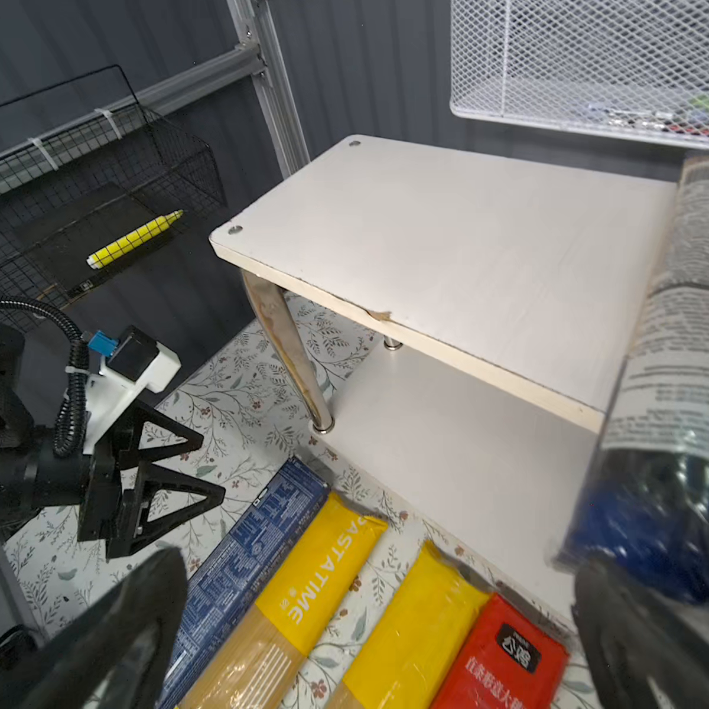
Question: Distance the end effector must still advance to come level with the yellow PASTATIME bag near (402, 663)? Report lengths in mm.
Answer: 155 millimeters

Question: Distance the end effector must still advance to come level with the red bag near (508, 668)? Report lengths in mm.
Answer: 142 millimeters

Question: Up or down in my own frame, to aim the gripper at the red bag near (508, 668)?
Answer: down

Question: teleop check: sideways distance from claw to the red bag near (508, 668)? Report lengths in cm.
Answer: 12.3 centimeters to the right

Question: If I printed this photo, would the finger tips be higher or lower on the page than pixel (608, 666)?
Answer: higher

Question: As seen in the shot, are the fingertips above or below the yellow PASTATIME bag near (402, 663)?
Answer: above

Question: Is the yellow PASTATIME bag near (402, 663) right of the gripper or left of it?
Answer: right

